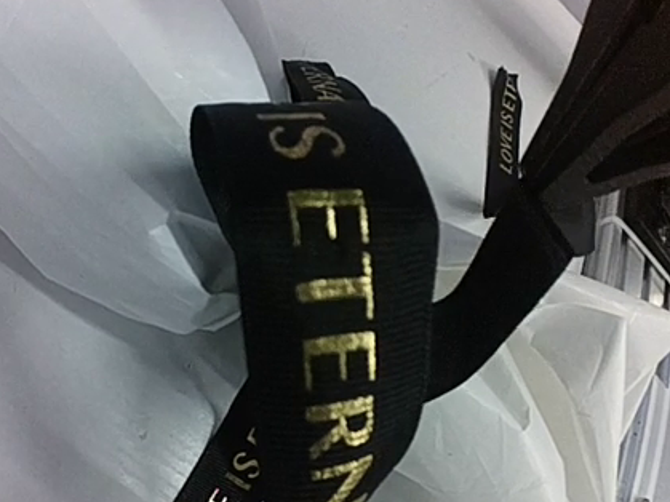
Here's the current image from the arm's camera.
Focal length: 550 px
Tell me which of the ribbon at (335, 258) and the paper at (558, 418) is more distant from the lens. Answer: the paper
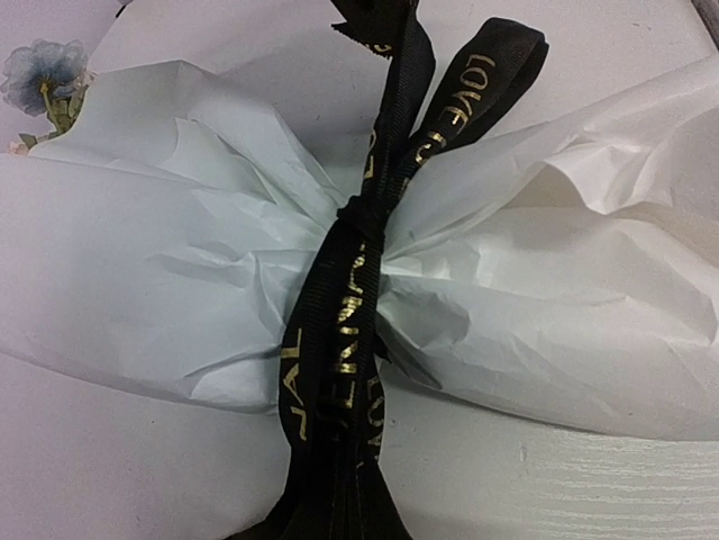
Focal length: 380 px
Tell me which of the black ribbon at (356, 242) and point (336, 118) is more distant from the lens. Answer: point (336, 118)
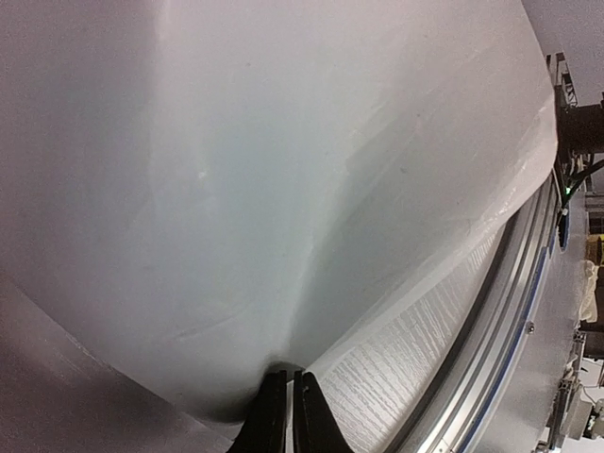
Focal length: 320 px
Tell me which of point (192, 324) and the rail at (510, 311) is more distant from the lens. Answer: the rail at (510, 311)
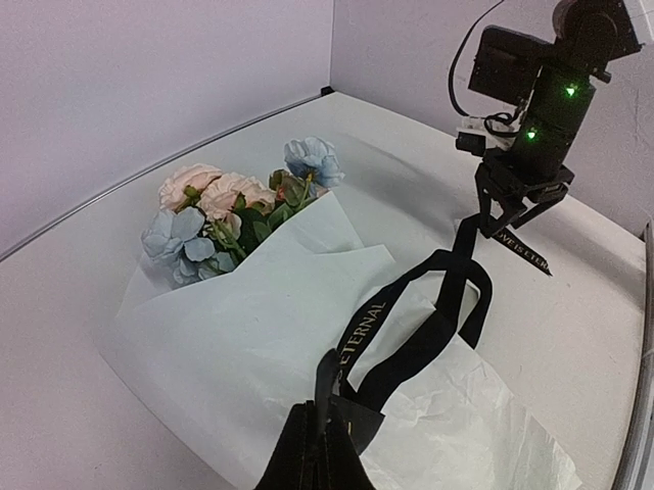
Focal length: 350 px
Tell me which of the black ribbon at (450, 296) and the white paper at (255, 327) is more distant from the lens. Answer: the black ribbon
